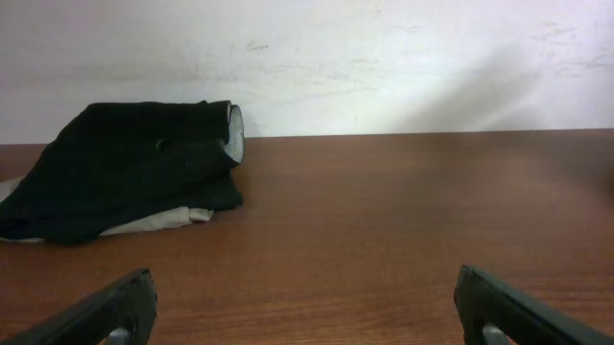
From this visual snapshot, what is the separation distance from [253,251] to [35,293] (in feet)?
0.68

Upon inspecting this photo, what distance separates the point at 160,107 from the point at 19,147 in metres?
0.30

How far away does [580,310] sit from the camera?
0.926ft

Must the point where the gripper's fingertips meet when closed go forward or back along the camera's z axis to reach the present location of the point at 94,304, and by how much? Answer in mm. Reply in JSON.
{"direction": "back", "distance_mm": 25}

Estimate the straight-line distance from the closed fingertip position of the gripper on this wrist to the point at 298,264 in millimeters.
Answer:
243

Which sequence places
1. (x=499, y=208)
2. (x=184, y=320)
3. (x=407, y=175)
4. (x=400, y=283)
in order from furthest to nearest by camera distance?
(x=407, y=175) > (x=499, y=208) > (x=400, y=283) > (x=184, y=320)

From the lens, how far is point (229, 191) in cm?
40.4

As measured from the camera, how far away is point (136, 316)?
3.34 inches

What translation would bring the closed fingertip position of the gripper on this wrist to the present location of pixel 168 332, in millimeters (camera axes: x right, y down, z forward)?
(-118, 101, 167)

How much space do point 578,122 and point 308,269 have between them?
0.70 m

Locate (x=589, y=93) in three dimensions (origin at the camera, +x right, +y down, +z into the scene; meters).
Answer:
(0.578, -0.164, 0.633)

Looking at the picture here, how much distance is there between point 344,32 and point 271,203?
1.088 ft

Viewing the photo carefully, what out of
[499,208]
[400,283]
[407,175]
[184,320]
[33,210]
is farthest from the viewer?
[407,175]

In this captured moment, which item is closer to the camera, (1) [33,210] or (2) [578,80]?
(1) [33,210]

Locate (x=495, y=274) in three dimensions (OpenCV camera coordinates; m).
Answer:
(0.193, 0.105, 0.318)

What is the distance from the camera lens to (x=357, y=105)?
60.8 centimetres

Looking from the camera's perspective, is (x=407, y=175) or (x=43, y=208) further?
(x=407, y=175)

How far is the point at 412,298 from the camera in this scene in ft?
0.96

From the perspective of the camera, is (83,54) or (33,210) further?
(83,54)

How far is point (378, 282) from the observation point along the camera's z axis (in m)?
0.31

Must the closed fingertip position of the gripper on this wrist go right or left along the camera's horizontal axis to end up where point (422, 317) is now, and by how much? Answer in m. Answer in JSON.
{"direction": "right", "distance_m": 0.103}

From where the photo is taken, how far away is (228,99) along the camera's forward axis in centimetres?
58.4

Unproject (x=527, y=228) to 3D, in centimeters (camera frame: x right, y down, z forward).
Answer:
(27.1, 6.9, 38.2)

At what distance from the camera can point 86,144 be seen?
0.45 metres

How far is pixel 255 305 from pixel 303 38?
17.38 inches

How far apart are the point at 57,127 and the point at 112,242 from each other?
0.38 metres

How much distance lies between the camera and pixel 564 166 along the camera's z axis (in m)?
0.52
